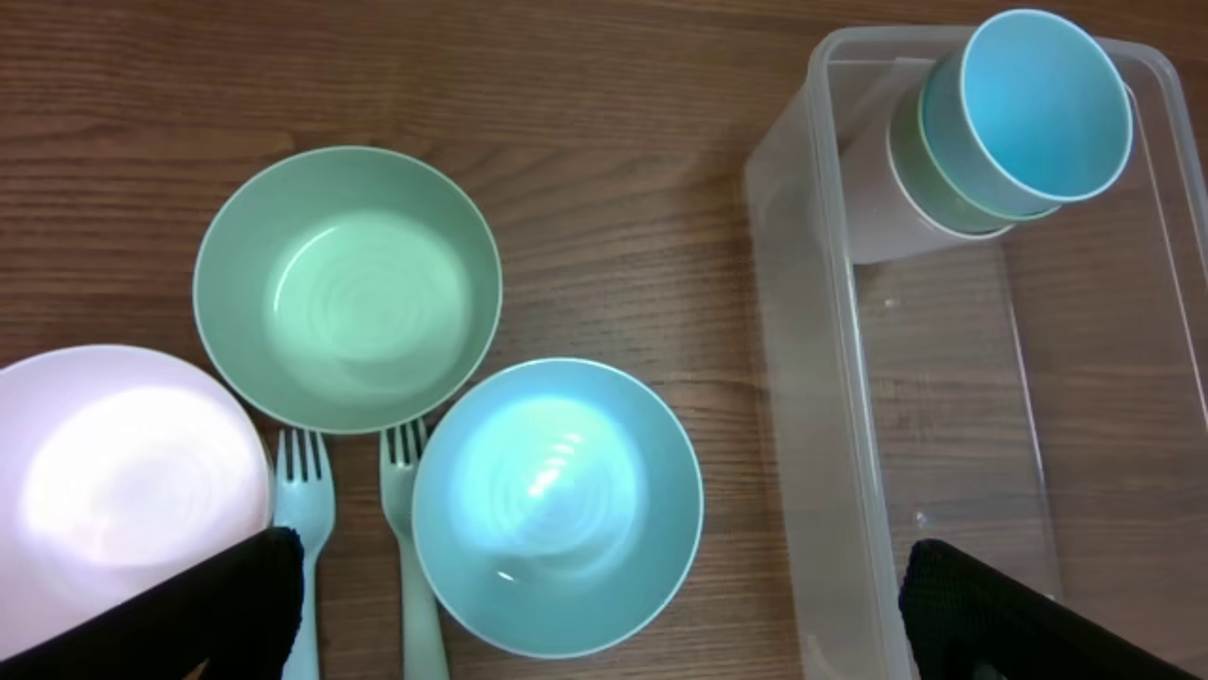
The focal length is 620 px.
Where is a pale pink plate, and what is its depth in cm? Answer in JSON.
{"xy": [136, 478], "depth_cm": 26.0}
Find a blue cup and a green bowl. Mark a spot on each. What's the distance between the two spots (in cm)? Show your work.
Blue cup: pixel (1025, 95), depth ≈ 24.9 cm
Green bowl: pixel (350, 276), depth ≈ 29.1 cm
Offset in the image plane ≈ 30.2 cm
Depth offset = 29.1 - 24.9 = 4.2 cm
Total distance = √(offset in the image plane² + depth offset²) = √(30.2² + 4.2²) = 30.5 cm
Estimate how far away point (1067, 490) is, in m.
0.35
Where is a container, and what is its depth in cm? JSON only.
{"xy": [984, 407], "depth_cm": 34.8}
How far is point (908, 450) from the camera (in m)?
0.34
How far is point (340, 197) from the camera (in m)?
0.28
